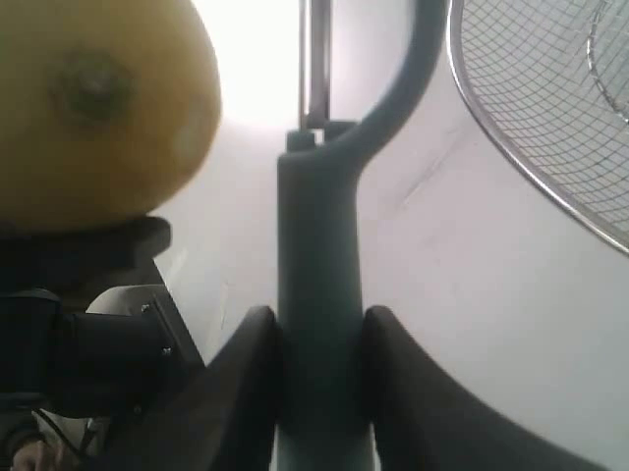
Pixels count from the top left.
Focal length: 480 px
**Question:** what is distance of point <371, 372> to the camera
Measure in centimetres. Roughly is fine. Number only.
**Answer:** 10

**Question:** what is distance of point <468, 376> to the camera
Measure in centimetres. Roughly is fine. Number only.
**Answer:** 26

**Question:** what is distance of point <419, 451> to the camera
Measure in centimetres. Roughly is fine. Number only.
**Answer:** 7

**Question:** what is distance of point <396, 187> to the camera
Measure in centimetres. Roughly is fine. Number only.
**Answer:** 33

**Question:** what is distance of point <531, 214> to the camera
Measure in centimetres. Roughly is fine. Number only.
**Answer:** 26

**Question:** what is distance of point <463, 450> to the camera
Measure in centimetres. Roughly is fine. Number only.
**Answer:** 6

